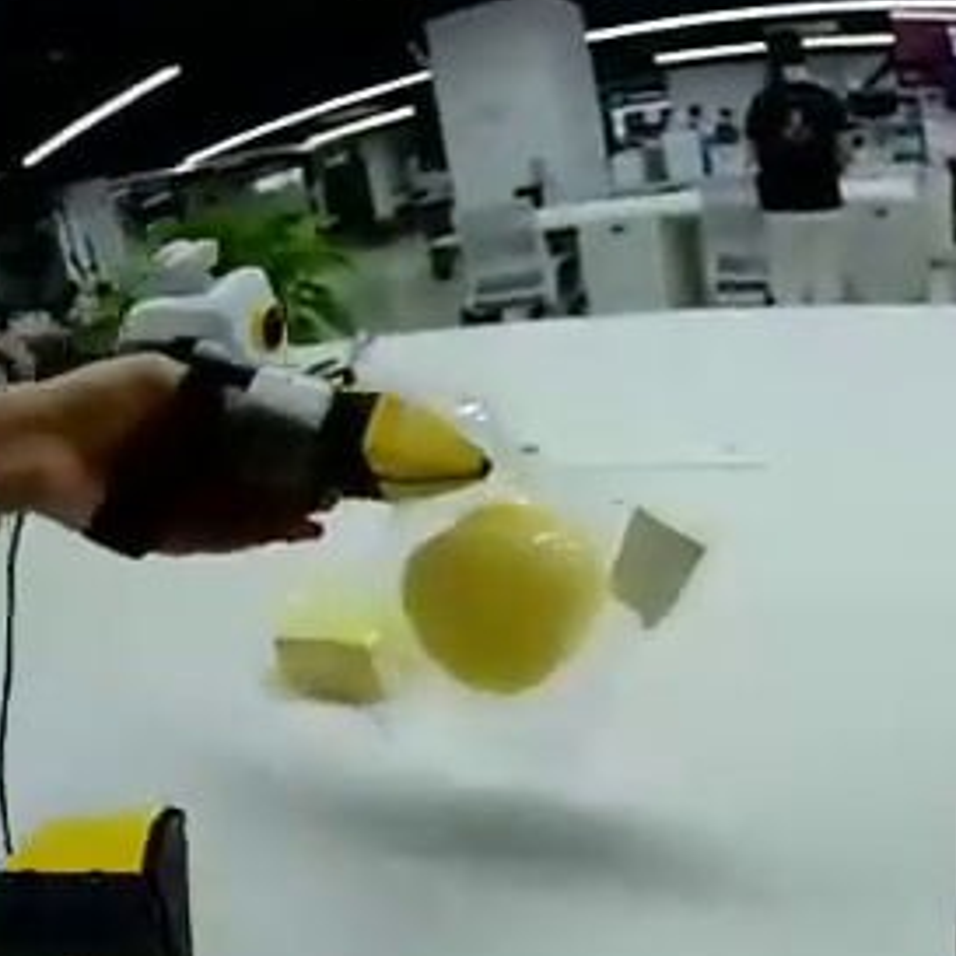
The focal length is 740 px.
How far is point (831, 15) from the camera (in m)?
4.345
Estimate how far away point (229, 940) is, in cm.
27.9
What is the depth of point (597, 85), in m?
4.966
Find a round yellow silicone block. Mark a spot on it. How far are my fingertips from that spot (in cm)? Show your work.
Where the fingertips would meet: at (634, 795), depth ~ 12.8 cm
Round yellow silicone block: at (502, 593), depth ~ 28.0 cm
Forward = object depth - fingertip depth = 28.0 - 12.8 = 15.2 cm
Right of the fingertips ~ -3.8 cm
Down from the fingertips ~ -1.7 cm
Total distance = sqrt(forward**2 + right**2 + down**2) = sqrt(15.2**2 + (-3.8)**2 + (-1.7)**2) = 15.8 cm
